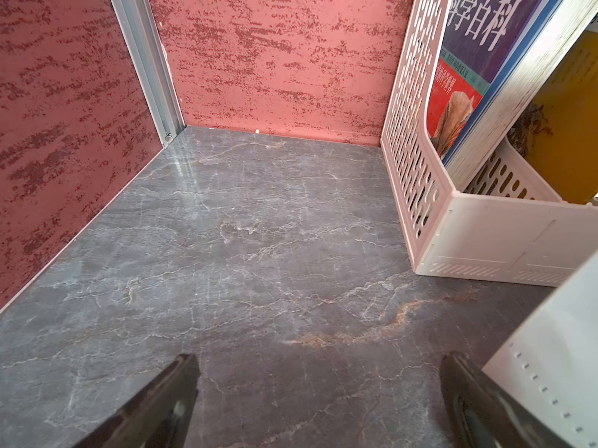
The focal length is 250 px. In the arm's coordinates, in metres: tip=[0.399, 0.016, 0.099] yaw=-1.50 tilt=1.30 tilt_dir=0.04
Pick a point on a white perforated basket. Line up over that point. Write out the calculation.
White perforated basket: pixel (495, 237)
Spot straight below the gripper: (307, 423)
Offset right in the picture ≈ 0.145 m
Offset up in the picture ≈ 0.105 m
Picture right, in the arm's axes = (cos(yaw), sin(yaw)) = (cos(-1.50), sin(-1.50)) = (0.071, -0.997)
Picture up, in the arm's axes = (-sin(yaw), cos(yaw)) = (0.997, 0.071)
Move = offset right × picture right + offset up × picture up = 0.145 × (0.071, -0.997) + 0.105 × (0.997, 0.071) = (0.115, -0.137) m
Target = tip + move = (0.399, 0.016) + (0.115, -0.137) = (0.514, -0.121) m
Distance to move = √(0.115² + (-0.137)²) = 0.179 m
Lined up already (within 0.02 m)? 0.179 ≥ 0.02, so no
